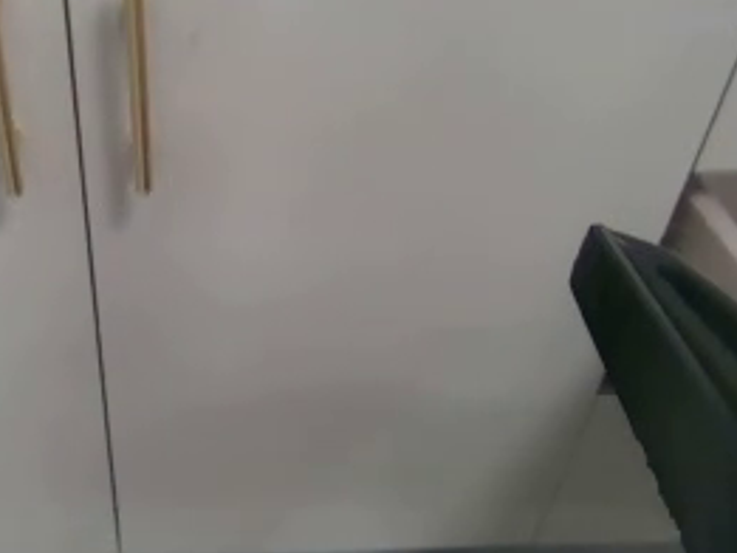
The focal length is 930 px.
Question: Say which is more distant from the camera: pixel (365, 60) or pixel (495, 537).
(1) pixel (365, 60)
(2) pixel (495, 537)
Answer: (2) pixel (495, 537)

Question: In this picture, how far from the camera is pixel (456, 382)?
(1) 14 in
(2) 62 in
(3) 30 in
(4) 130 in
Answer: (3) 30 in

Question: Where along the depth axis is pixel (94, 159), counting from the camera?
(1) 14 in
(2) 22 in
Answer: (2) 22 in

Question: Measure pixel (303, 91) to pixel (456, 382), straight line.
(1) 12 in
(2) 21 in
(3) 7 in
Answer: (1) 12 in

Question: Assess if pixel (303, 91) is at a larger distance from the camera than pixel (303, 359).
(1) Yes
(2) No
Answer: (2) No

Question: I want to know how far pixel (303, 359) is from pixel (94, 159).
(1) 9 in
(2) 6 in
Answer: (1) 9 in

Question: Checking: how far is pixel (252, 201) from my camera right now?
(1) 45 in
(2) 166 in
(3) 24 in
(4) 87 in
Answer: (3) 24 in

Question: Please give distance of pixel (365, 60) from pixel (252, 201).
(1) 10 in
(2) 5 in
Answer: (2) 5 in

